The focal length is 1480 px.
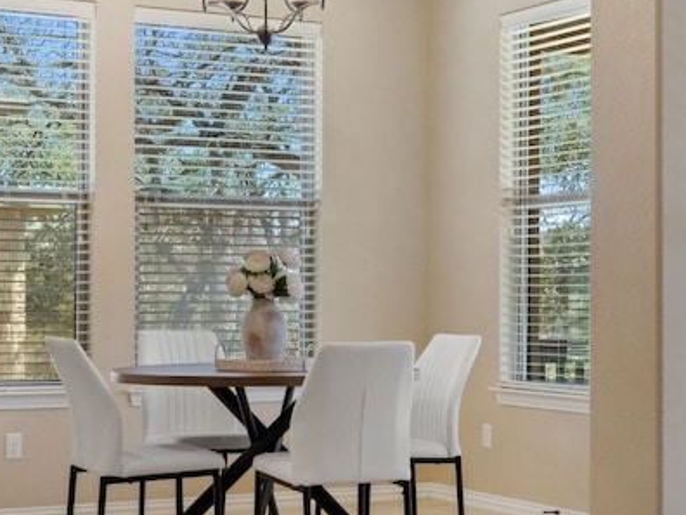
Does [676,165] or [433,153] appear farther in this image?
[433,153]

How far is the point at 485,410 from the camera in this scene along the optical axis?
7180 mm

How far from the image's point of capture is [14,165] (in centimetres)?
669

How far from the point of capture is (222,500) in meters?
5.14

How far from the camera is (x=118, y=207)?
6.83 m

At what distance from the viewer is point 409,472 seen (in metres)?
4.99

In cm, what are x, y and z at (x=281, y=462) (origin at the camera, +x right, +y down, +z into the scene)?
(-21, 68, 492)

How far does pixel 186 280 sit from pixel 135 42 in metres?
1.13

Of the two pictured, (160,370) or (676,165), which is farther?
(160,370)

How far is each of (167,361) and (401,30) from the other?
237 cm

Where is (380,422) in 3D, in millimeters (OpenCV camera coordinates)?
(121, 537, 4807)

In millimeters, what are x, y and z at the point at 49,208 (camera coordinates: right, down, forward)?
(-1330, -219, 6750)

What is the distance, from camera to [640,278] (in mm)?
4115

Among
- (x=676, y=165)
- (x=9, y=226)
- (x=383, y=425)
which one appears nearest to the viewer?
(x=676, y=165)

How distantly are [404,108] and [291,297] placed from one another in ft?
7.49

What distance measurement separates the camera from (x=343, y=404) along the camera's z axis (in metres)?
4.74

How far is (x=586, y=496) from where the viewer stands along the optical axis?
6.41 metres

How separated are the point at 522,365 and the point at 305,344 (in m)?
1.10

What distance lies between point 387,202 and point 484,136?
0.63m

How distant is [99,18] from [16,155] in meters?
0.74

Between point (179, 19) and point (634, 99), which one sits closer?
point (634, 99)

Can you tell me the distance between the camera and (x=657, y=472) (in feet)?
13.2

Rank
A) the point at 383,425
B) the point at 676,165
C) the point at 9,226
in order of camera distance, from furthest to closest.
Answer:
the point at 9,226 > the point at 383,425 > the point at 676,165
